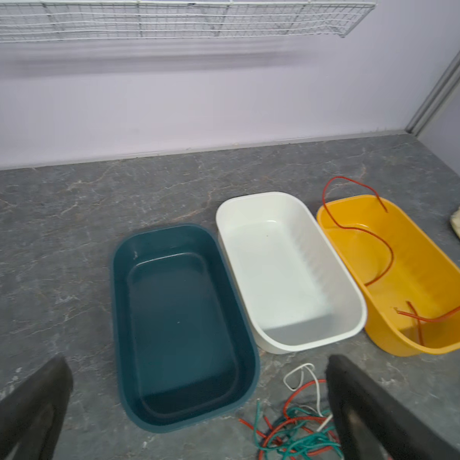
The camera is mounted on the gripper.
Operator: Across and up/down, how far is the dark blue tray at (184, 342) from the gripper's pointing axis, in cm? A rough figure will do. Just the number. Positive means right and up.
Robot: (-1, -22)
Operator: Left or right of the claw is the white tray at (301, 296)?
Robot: right
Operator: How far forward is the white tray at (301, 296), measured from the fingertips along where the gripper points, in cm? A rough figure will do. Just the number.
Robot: 26
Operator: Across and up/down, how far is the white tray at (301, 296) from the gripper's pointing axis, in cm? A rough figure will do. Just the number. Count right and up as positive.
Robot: (18, -19)
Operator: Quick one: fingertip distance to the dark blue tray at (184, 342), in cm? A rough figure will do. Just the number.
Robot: 29
